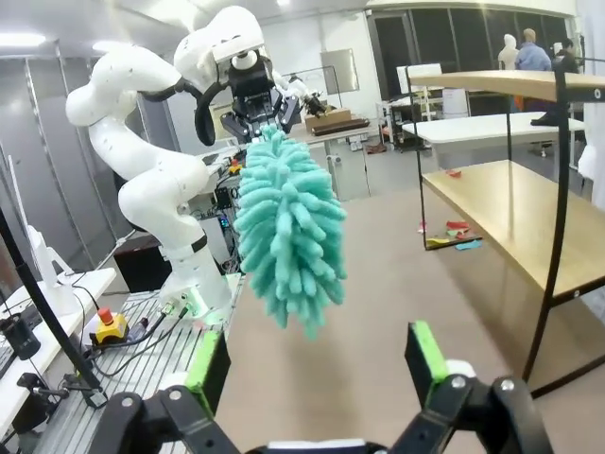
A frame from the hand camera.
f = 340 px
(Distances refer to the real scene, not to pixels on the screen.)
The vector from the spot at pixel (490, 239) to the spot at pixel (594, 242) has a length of 13 centimetres.
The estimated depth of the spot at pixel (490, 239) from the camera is 37 centimetres.
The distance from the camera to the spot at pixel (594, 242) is 29 centimetres.
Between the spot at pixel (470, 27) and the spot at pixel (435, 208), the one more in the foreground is the spot at pixel (435, 208).
